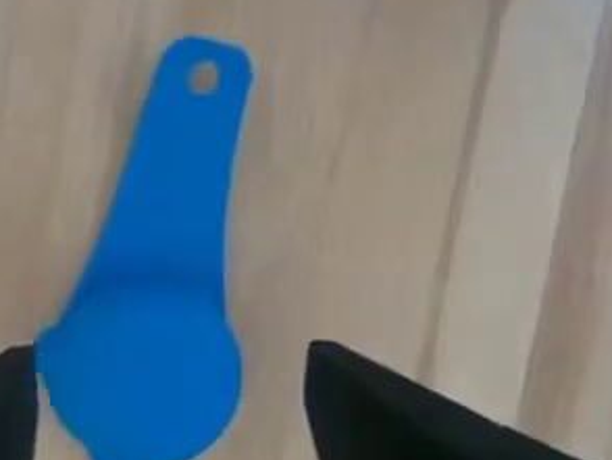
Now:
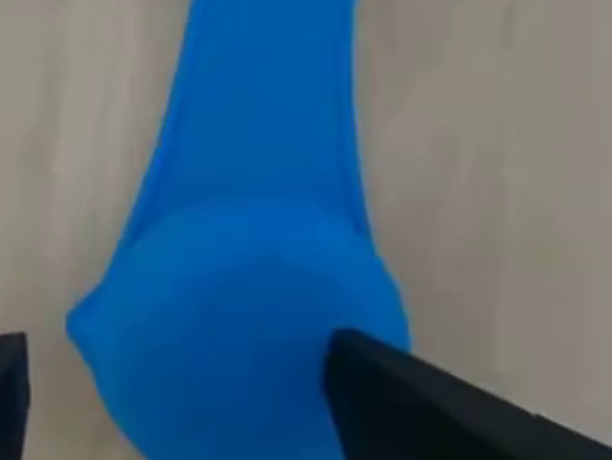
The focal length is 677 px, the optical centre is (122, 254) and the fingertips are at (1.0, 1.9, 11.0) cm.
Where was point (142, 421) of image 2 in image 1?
[78, 414]
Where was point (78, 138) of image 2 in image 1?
[61, 212]
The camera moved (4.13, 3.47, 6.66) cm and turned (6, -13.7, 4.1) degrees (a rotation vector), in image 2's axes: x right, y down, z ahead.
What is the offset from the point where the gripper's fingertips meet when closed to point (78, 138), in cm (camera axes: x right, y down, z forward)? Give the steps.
In image 1: (61, 212)
Lens distortion: small
Without the rotation = (61, 212) rotated by (-6, 13.7, -4.1) degrees = (223, 282)
Shift in x = 223 − 78 = 145 px
Pixels from centre = 223 − 122 = 101 px
Depth = (focal length × move right − pixels from centre × move ahead) ÷ shift = (677 × 4.13 − 101 × 6.66) ÷ 145 = (2796.01 − 672.66) ÷ 145 = 2123.35 ÷ 145 = 14.6 cm
Right of the camera = (x − centre x) × depth ÷ focal length = (78 − 122) × 14.6 ÷ 677 = -0.9 cm
Down from the camera = (y − centre y) × depth ÷ focal length = (138 − 254) × 14.6 ÷ 677 = -2.5 cm
From the fingertips = (right, down, depth) − fingertips = (-0.9, -2.5, 14.6) − (1.0, 1.9, 11.0) = (-1.9, -4.4, 3.6) cm
Is that point where the fingertips would close? no
